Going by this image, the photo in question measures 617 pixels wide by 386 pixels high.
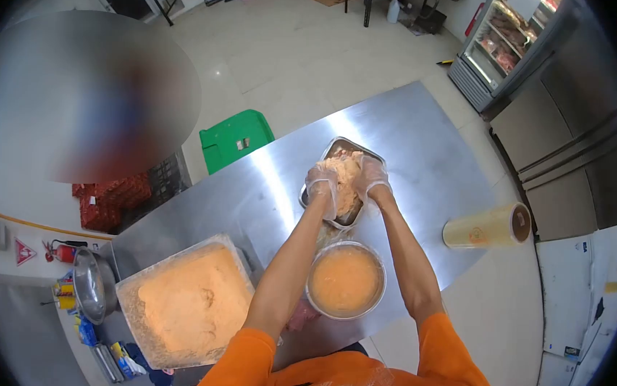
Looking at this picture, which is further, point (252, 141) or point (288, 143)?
point (252, 141)

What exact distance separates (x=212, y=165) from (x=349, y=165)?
0.76 meters

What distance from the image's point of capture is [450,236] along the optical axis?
0.60 metres

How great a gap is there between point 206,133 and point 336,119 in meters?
0.76

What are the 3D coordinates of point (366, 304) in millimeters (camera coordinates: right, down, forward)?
(163, 308, 549)

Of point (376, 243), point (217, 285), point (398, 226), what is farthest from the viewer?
point (217, 285)

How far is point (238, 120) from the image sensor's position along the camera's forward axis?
43.94 inches

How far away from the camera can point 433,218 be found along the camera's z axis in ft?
2.07

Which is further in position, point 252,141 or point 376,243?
point 252,141

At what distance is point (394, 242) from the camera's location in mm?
428

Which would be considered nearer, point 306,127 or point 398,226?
point 398,226

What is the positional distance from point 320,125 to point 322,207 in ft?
1.29

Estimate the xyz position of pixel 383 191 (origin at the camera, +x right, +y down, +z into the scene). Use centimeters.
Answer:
(16.6, -0.3, 47.5)

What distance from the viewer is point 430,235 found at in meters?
0.63

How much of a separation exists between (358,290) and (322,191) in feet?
1.00

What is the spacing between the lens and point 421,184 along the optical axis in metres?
0.66

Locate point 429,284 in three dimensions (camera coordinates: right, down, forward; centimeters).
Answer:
(22.3, 16.6, 34.1)

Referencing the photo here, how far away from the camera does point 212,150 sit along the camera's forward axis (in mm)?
1082

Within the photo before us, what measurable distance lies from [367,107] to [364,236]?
1.567 ft

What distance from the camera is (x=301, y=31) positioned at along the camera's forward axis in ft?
6.57

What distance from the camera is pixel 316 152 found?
735 millimetres

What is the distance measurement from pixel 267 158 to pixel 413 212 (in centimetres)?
51.0

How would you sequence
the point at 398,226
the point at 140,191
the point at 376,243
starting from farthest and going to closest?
the point at 140,191 > the point at 376,243 > the point at 398,226
